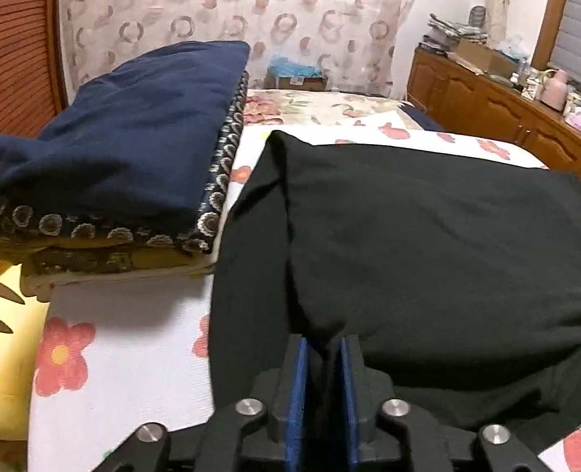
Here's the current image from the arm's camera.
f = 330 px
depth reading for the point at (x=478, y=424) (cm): 11.9
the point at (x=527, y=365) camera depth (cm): 13.1
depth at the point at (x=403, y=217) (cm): 22.1
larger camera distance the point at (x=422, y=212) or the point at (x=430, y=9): point at (x=430, y=9)
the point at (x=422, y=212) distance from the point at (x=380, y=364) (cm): 13.0
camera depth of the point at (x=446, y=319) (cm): 15.5
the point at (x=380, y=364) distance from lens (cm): 13.9
